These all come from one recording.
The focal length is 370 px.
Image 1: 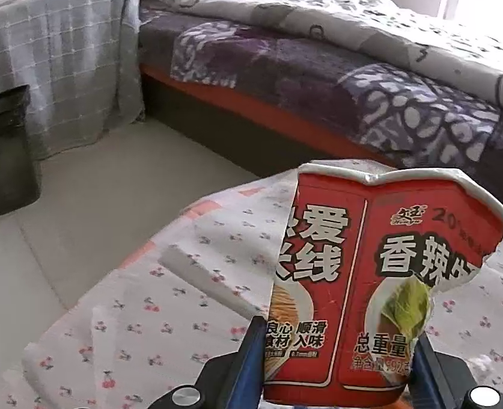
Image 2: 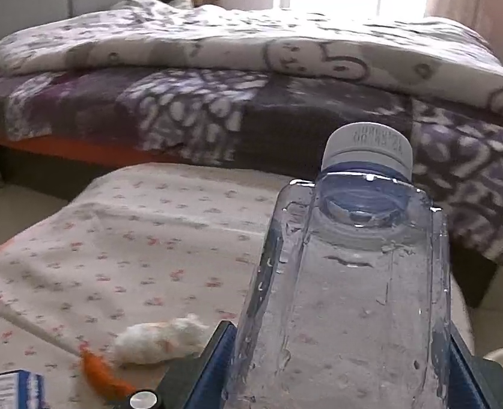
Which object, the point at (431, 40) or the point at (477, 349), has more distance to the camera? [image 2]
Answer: The point at (431, 40)
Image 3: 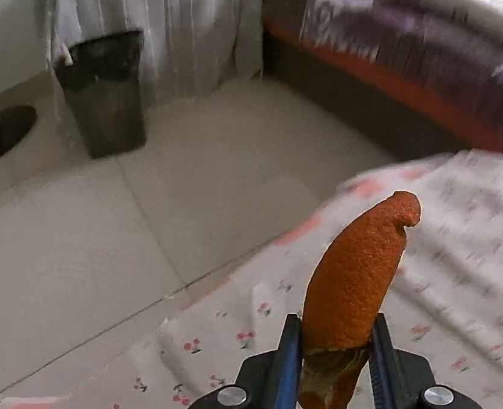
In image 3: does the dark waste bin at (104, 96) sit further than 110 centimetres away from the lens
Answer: No
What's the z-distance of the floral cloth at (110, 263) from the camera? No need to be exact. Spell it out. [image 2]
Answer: Forty-one centimetres
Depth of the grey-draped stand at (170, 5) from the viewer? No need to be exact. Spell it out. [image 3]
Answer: Ninety-eight centimetres
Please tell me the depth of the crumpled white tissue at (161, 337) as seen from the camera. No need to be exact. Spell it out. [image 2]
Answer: Twenty-nine centimetres
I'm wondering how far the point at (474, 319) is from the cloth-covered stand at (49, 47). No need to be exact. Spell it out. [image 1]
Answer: One hundred twenty-four centimetres
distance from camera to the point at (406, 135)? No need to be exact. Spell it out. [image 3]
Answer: Seventy-eight centimetres
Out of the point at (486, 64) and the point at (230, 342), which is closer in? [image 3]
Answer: The point at (230, 342)
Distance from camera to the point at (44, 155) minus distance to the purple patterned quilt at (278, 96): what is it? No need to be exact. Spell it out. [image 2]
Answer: Thirty-eight centimetres
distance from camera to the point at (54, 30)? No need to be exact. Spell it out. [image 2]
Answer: One hundred forty-one centimetres
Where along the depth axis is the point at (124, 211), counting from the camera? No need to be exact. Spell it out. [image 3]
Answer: Eighty centimetres
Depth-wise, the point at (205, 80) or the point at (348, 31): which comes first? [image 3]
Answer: The point at (348, 31)
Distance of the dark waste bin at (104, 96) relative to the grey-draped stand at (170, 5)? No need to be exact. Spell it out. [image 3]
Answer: Thirty-six centimetres
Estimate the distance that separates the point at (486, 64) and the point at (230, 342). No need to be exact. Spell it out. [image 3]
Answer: Sixty-three centimetres
